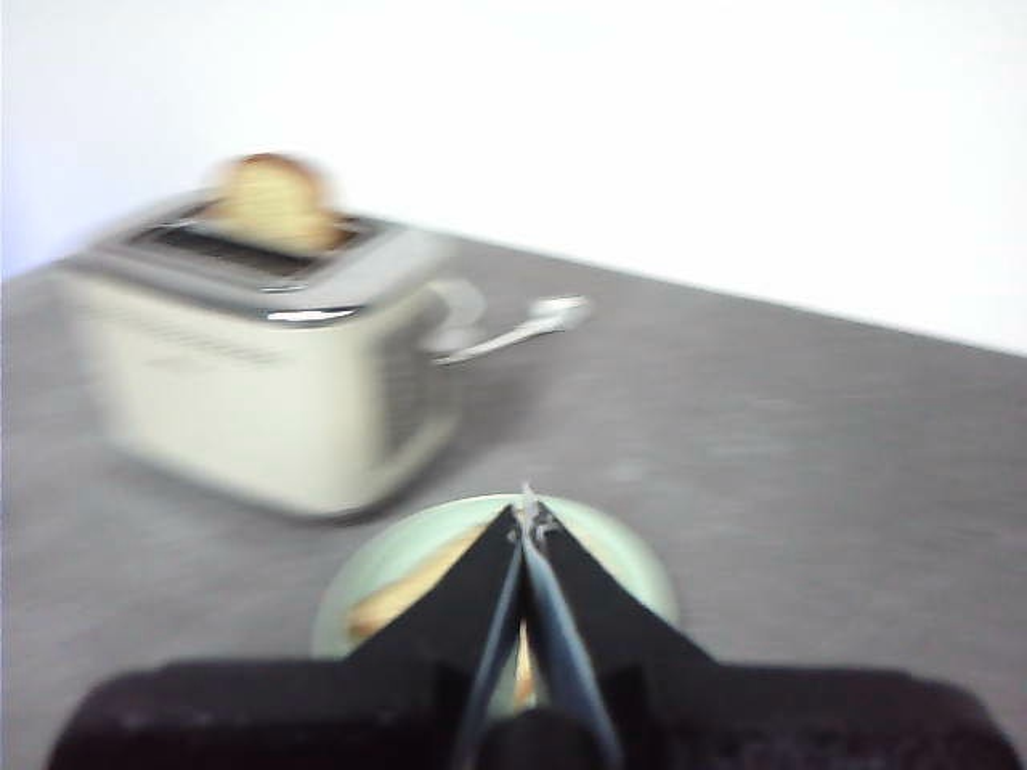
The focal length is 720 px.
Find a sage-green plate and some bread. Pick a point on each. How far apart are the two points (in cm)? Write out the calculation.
Sage-green plate: at (411, 538), depth: about 48.4 cm
Bread: at (268, 204), depth: about 48.8 cm
Difference across the image: about 24.4 cm
Depth difference = 48.8 - 48.4 = 0.4 cm
Distance = sqrt(difference across the image^2 + depth difference^2) = sqrt(24.4^2 + 0.4^2) = 24.4 cm
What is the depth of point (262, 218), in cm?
49.0
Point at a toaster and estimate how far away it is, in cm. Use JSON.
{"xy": [283, 377], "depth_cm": 44.8}
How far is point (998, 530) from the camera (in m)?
0.51
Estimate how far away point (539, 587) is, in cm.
10.5
